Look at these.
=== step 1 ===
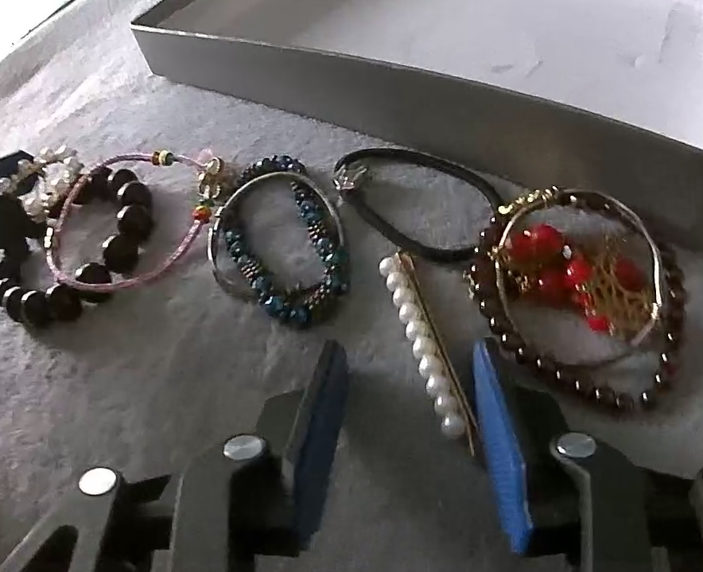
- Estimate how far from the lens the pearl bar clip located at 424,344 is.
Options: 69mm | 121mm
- 121mm
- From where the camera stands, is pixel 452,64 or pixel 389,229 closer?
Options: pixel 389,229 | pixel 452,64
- pixel 389,229
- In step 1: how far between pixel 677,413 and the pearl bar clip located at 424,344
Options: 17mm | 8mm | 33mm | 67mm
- 67mm
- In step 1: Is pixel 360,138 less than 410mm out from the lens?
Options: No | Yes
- Yes
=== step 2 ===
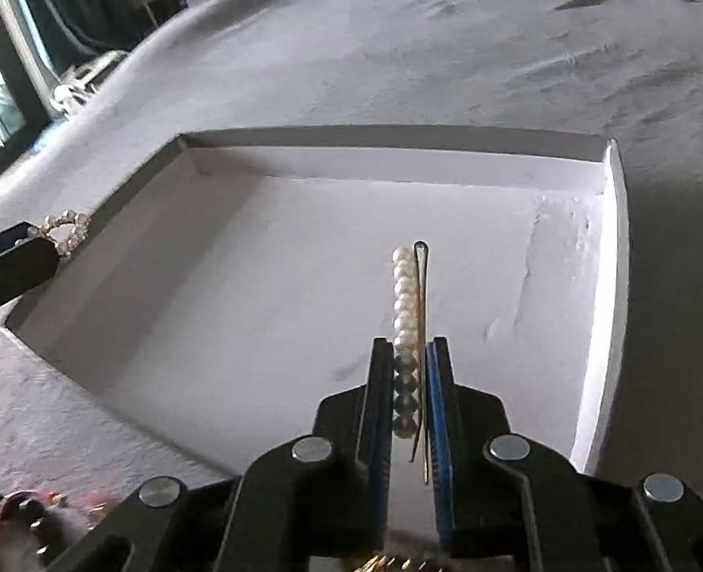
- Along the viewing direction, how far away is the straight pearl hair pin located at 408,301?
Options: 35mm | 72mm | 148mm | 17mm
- 148mm
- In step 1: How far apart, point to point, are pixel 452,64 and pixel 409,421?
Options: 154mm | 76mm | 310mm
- 154mm
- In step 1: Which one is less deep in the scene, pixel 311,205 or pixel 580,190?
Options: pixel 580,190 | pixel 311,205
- pixel 580,190
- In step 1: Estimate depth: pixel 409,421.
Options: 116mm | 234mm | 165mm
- 116mm
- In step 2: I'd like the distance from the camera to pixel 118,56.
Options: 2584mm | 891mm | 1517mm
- 1517mm
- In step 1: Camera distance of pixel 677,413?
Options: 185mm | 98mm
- 98mm
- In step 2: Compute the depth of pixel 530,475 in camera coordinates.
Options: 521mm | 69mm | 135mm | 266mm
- 69mm
